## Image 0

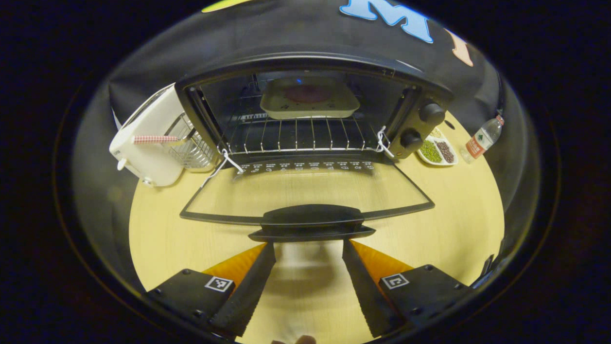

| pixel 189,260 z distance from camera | 6 in |
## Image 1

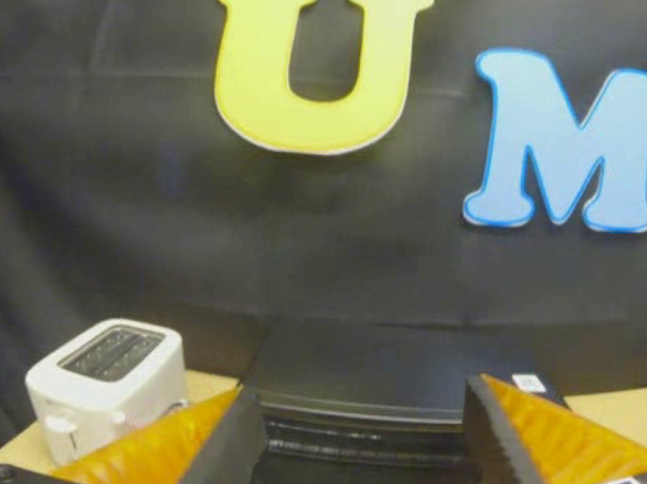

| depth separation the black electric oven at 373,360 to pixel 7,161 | 7 in |
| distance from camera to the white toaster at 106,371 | 19 in |
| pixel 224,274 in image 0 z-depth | 3 in |
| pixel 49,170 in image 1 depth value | 27 in |
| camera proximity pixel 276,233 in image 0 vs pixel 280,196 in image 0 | pixel 276,233 in image 0 |
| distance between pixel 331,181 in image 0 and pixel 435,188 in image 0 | 9 in |
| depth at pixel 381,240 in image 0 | 7 in |
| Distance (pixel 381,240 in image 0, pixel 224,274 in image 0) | 8 in |
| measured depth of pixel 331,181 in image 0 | 9 in |
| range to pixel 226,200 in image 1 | 27 in |
